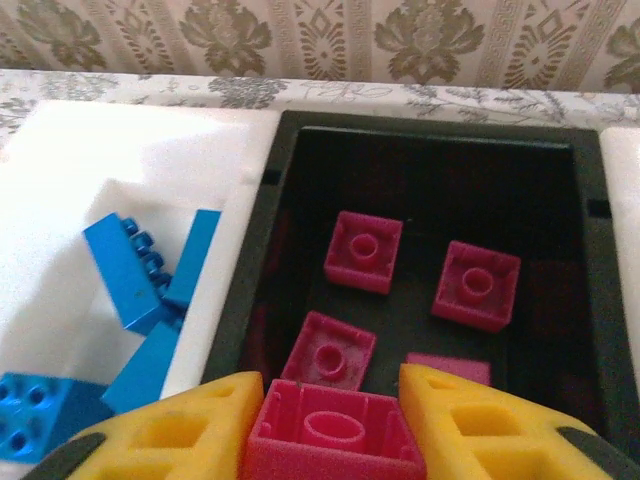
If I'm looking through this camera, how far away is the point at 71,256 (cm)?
20.2 cm
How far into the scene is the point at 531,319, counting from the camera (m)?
0.154 m
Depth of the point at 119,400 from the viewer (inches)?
6.3 in
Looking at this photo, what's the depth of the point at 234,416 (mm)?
70 mm
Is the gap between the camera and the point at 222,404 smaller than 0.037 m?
no
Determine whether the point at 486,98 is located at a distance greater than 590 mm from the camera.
no
